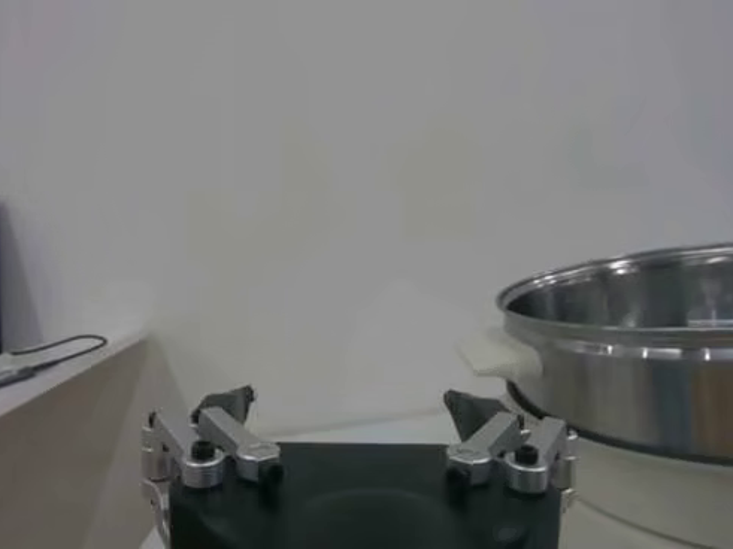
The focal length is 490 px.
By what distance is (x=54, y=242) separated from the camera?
0.764 m

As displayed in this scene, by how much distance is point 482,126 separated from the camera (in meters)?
0.704

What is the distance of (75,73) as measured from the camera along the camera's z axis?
74.4 cm

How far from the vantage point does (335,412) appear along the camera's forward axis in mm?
749

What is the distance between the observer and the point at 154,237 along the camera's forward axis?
75.1 centimetres

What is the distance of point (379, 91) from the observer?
71.1cm

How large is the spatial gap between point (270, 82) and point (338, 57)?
106mm

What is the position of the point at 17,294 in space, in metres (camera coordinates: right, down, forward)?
(-0.582, 0.034, 0.773)

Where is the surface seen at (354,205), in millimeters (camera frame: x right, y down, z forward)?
(-19, -102, 724)

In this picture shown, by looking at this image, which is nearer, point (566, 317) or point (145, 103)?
point (566, 317)

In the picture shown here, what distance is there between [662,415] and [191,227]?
0.655 metres

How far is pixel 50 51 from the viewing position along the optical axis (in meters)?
0.746

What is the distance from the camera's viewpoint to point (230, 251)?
0.743 m

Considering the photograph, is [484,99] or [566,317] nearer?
[566,317]

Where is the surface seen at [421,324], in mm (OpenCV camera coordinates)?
(79, 73, 729)

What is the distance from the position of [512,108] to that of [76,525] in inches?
38.16

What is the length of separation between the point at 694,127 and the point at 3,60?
3.407 ft

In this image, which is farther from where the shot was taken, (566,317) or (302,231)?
(302,231)

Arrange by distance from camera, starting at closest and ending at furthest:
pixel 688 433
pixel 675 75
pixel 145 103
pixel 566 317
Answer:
pixel 688 433
pixel 566 317
pixel 675 75
pixel 145 103

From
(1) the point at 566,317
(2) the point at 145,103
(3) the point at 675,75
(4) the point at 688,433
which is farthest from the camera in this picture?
(2) the point at 145,103

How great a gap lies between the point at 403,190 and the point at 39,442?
2.412 ft

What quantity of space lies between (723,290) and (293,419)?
56.5cm

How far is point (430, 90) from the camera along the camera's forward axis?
0.706 m
